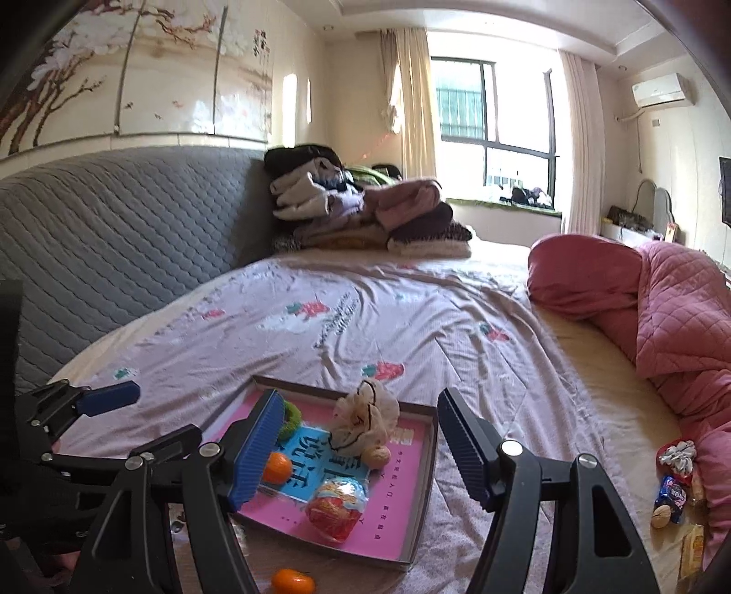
- the spot at (378, 159) depth from viewpoint: 243.3cm.
- the red egg-shaped toy near (337, 506) depth value: 21.6cm.
- farther from lens, the spot at (324, 504) or the spot at (458, 479): The spot at (458, 479).
- the spot at (298, 91) depth beyond the spot at (346, 461): 146.9cm.
- depth at the spot at (563, 203): 223.7cm.
- the spot at (545, 526) range from camera: 19.6cm.
- distance between the spot at (346, 461) and the red egg-shaped toy near (337, 506): 10.3cm.
